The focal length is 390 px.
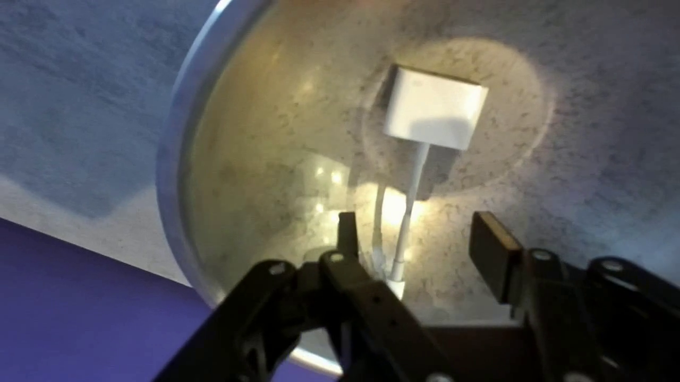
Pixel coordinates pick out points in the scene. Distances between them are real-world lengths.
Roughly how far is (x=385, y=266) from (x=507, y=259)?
0.251 ft

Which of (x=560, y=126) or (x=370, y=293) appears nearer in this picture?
(x=370, y=293)

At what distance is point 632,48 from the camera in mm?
137

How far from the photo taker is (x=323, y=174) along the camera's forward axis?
0.183 m

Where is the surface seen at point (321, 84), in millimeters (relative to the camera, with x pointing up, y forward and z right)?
(44, 157, -9)

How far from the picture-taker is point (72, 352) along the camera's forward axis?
210 mm

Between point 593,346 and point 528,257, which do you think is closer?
point 593,346

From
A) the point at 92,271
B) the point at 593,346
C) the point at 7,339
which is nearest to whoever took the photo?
the point at 593,346

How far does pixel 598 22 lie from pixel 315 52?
100 mm

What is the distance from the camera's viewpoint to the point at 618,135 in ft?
0.524

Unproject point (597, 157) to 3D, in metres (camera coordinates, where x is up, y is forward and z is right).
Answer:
(0.015, 0.168, 0.110)

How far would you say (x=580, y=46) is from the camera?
0.144 metres

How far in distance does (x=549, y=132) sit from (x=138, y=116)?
7.18 inches

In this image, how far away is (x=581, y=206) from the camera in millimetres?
180

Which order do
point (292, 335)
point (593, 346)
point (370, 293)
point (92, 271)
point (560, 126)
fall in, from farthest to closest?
1. point (92, 271)
2. point (560, 126)
3. point (292, 335)
4. point (370, 293)
5. point (593, 346)

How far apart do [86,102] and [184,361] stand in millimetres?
141

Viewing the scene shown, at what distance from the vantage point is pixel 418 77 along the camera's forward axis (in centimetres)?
15.0

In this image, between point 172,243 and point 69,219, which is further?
point 69,219

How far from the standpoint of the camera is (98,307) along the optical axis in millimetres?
227

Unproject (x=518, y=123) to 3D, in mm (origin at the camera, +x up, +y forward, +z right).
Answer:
(30, 170, 77)

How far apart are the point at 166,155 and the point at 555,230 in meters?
0.176

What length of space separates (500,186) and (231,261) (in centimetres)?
13.1

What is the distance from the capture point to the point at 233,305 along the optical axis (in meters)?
0.101
